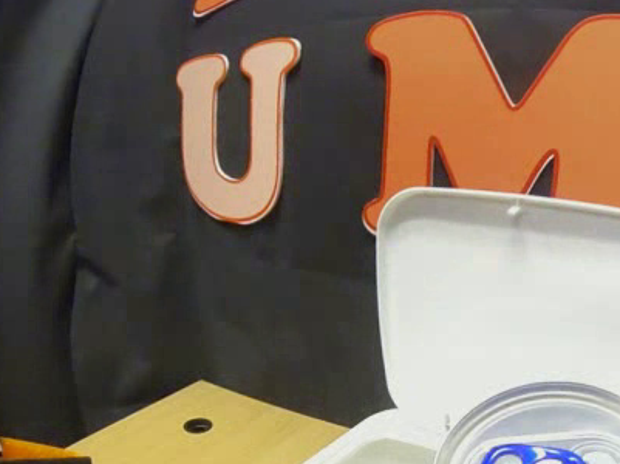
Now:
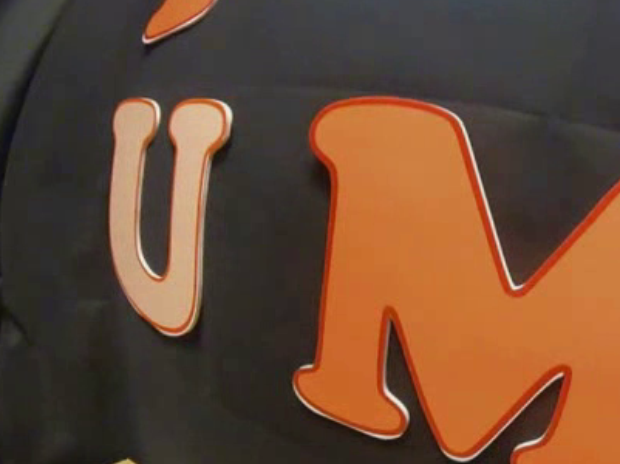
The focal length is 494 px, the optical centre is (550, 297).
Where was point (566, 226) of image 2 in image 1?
[539, 65]
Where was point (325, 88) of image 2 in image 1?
[365, 17]
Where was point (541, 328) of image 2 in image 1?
[534, 128]
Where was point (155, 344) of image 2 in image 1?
[231, 242]
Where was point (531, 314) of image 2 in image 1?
[526, 121]
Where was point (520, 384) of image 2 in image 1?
[527, 167]
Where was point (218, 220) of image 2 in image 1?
[293, 116]
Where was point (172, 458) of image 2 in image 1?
[243, 353]
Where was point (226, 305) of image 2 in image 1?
[299, 181]
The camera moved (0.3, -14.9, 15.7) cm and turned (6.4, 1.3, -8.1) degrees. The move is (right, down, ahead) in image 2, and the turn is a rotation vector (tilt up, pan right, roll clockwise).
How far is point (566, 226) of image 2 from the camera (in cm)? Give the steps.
Match in image 1: (539, 65)
Lens distortion: too large to triangulate
Depth by eye ≈ 28.3 cm
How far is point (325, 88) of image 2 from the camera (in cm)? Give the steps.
Match in image 1: (365, 17)
Lens distortion: too large to triangulate
Depth by eye ≈ 29.9 cm
